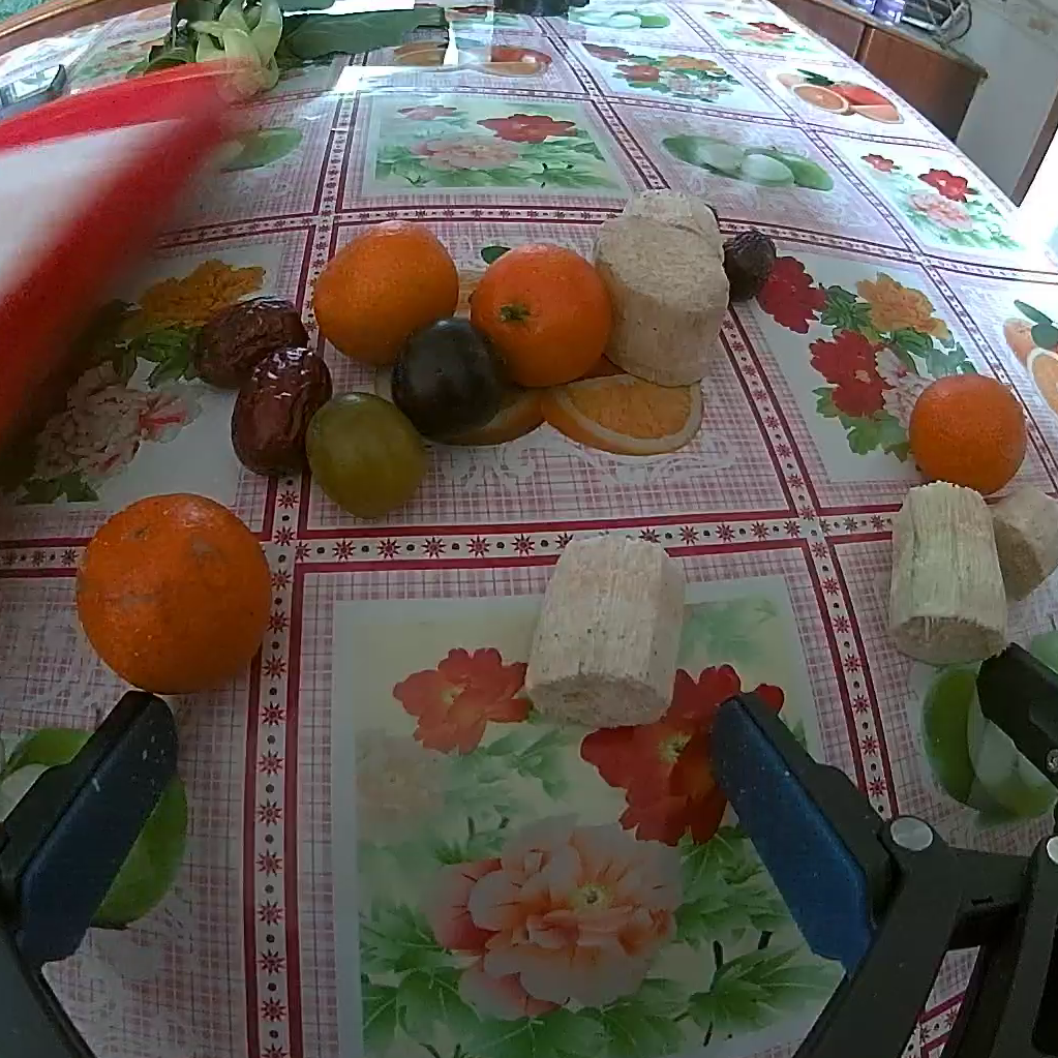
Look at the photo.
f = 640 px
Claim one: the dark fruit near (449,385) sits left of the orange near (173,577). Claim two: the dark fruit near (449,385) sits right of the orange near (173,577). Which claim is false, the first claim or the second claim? The first claim
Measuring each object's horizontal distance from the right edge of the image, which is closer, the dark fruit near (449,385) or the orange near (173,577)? The dark fruit
